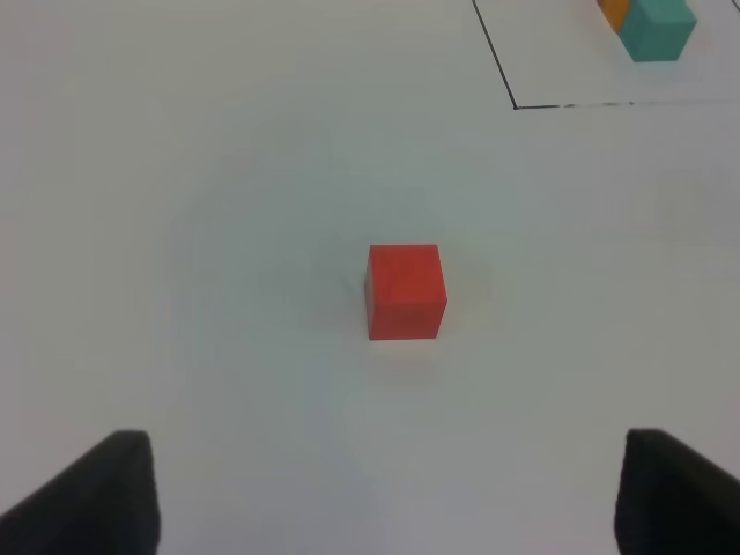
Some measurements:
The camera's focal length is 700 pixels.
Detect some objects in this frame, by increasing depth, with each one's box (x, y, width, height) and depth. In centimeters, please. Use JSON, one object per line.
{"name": "red cube", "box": [365, 245, 82, 95], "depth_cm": 37.0}
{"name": "teal block", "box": [619, 0, 78, 62], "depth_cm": 54.7}

